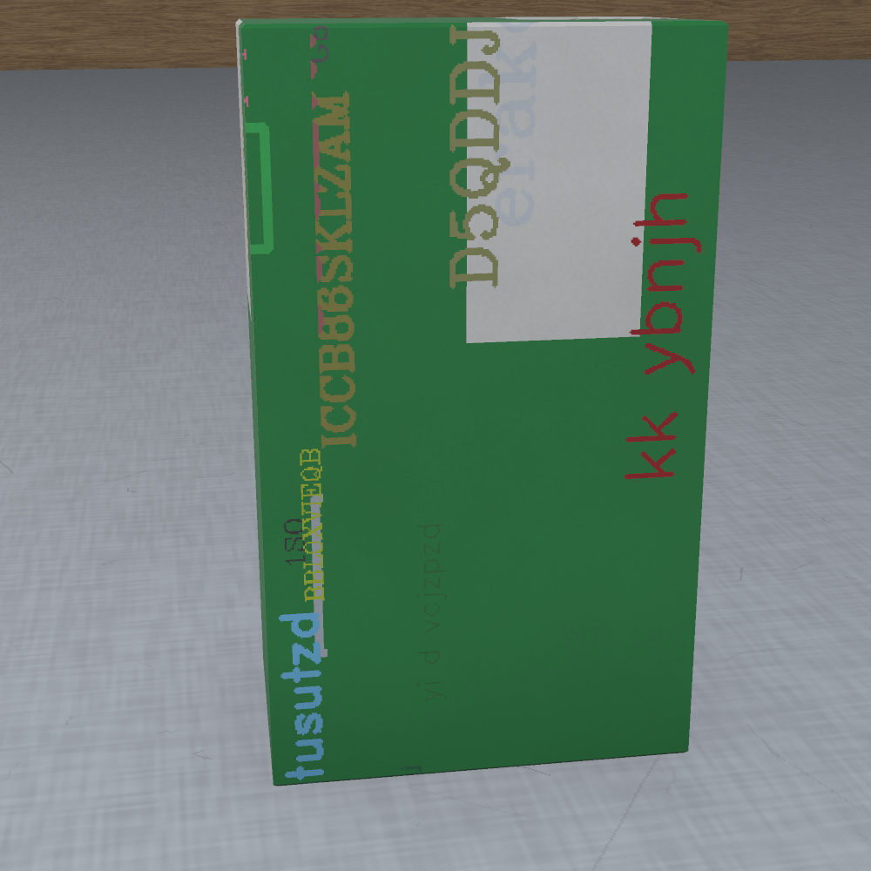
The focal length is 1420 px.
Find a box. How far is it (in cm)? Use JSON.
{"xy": [478, 383], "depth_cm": 28.4}
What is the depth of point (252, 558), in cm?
42.8
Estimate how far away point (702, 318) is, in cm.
28.7
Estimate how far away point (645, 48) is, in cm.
26.9
